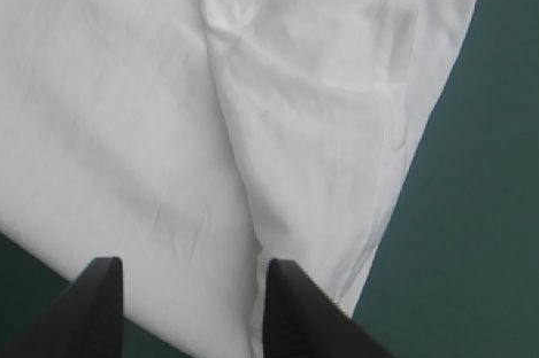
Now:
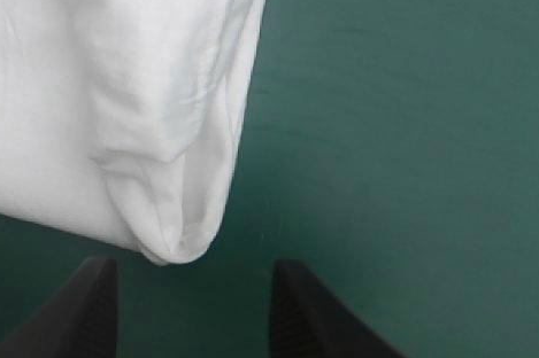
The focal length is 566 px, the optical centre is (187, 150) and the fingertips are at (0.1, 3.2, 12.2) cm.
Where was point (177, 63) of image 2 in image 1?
[326, 279]
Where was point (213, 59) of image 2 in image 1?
[347, 278]
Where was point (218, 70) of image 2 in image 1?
[347, 285]
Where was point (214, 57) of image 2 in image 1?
[348, 277]
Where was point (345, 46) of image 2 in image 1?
[431, 282]
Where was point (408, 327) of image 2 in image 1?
out of view
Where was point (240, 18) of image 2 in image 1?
[367, 253]
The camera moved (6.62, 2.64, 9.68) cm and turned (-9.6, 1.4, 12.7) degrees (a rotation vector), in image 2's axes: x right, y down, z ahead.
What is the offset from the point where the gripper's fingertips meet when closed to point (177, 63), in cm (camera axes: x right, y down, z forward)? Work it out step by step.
Same point in image 1: (326, 279)
Lens distortion: small
Without the rotation = (326, 279) rotated by (9.6, -1.4, -12.7) degrees = (323, 151)
Disparity in x = 323 - 177 = 146 px
Pixels from centre = 323 - 187 = 136 px
Depth = (focal length × move right - pixels from centre × move ahead) / disparity = (566 × 6.62 - 136 × 9.68) / 146 = (3746.92 - 1316.48) / 146 = 2430.44 / 146 = 16.6 cm
Right of the camera = (x - centre x) × depth / focal length = (177 - 187) × 16.6 / 566 = -0.3 cm
Down from the camera = (y - centre y) × depth / focal length = (63 - 150) × 16.6 / 566 = -2.6 cm
From the fingertips = (right, down, depth) - fingertips = (-0.3, -2.6, 16.6) - (0.1, 3.2, 12.2) = (-0.4, -5.8, 4.4) cm
Between the fingers? no
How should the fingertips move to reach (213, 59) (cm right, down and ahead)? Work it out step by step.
Same point in image 1: (347, 278)
Lens distortion: small
Without the rotation = (347, 278) rotated by (9.6, -1.4, -12.7) degrees = (343, 146)
Disparity in x = 343 - 213 = 130 px
Pixels from centre = 343 - 187 = 156 px
Depth = (focal length × move right - pixels from centre × move ahead) / disparity = (566 × 6.62 - 156 × 9.68) / 130 = (3746.92 - 1510.08) / 130 = 2236.84 / 130 = 17.2 cm
Right of the camera = (x - centre x) × depth / focal length = (213 - 187) × 17.2 / 566 = 0.8 cm
Down from the camera = (y - centre y) × depth / focal length = (59 - 150) × 17.2 / 566 = -2.8 cm
From the fingertips = (right, down, depth) - fingertips = (0.8, -2.8, 17.2) - (0.1, 3.2, 12.2) = (0.7, -6.0, 5.0) cm
Between the fingers? no
